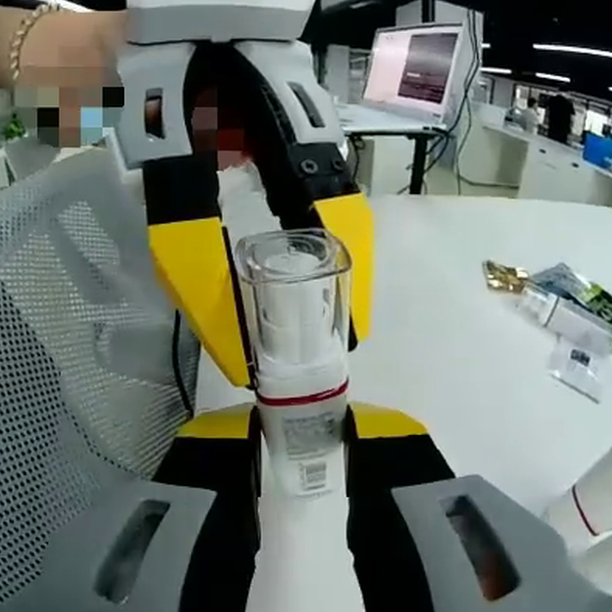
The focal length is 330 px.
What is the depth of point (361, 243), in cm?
10.7
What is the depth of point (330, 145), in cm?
11.3
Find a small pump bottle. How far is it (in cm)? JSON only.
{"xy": [300, 356], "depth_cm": 8.4}
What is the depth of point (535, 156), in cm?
227.5
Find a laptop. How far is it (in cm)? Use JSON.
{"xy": [410, 67], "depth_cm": 64.6}
